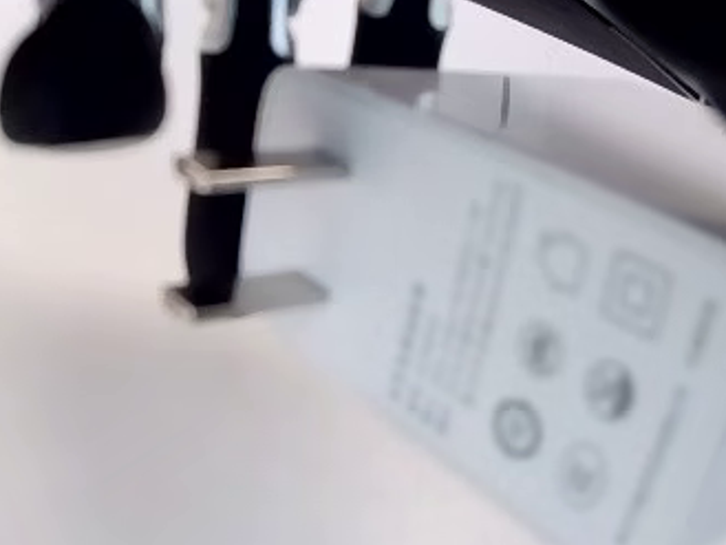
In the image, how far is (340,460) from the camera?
0.142 m

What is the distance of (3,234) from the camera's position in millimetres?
148

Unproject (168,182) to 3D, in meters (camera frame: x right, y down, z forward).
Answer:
(-0.040, -0.019, 0.190)

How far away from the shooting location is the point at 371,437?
15.0 cm

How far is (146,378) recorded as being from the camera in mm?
135

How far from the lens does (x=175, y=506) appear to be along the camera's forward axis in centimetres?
11.7

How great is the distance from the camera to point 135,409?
128 millimetres

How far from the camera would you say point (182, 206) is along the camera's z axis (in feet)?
0.591

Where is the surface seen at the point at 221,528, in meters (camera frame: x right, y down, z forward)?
(-0.018, 0.034, 0.118)

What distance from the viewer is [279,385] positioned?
0.150 metres

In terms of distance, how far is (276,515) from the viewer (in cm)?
12.5

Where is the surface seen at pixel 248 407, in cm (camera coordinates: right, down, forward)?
(-1.7, 2.1, 14.1)

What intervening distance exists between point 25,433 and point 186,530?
2.5 centimetres
